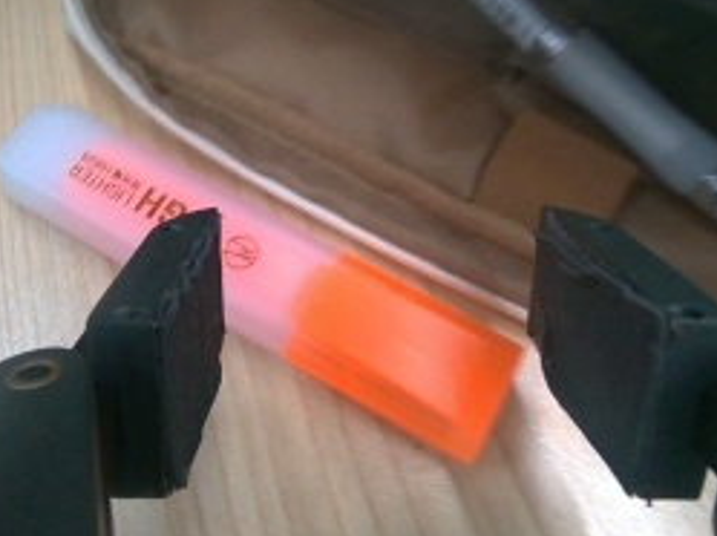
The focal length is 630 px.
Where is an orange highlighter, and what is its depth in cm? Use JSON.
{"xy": [358, 327], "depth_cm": 11.8}
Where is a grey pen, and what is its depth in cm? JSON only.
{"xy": [692, 162], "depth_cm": 11.8}
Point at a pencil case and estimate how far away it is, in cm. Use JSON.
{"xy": [272, 24], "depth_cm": 15.3}
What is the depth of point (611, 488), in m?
0.115
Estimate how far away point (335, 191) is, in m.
0.135
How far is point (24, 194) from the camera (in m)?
0.143
